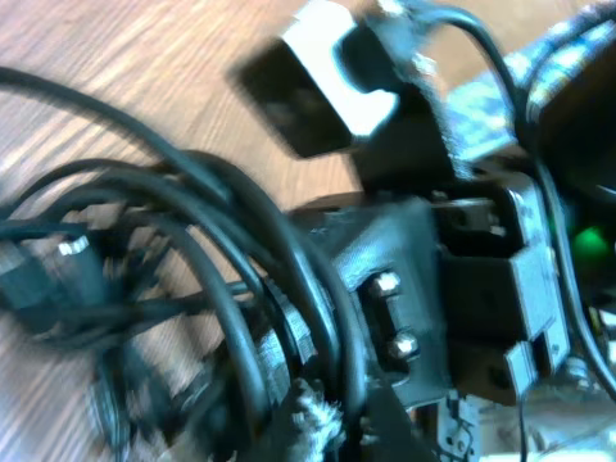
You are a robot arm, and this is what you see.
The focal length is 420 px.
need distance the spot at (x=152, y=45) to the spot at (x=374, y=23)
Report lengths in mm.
about 268mm
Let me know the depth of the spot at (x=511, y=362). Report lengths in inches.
about 4.5in
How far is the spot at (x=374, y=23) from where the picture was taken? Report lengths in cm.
about 11.5cm
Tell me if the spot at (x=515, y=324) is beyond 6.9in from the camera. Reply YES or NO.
NO
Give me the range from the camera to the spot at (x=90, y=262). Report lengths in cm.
about 18.8cm
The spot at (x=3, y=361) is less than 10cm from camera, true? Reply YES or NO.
NO
